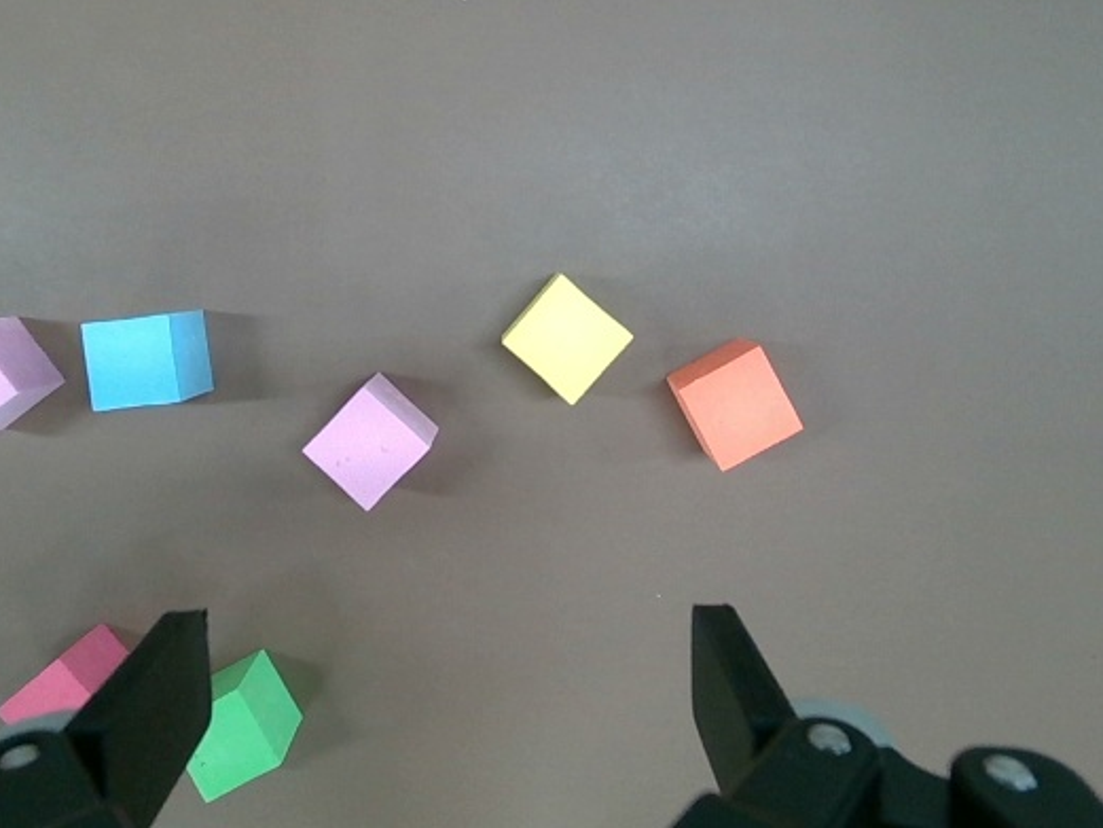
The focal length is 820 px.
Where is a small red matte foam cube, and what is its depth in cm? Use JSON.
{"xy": [733, 399], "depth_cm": 53.0}
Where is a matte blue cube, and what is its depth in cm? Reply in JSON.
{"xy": [145, 361], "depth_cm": 53.1}
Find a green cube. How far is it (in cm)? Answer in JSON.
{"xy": [257, 716], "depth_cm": 55.6}
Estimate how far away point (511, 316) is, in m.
0.586
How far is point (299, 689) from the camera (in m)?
0.613
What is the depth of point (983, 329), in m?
0.577
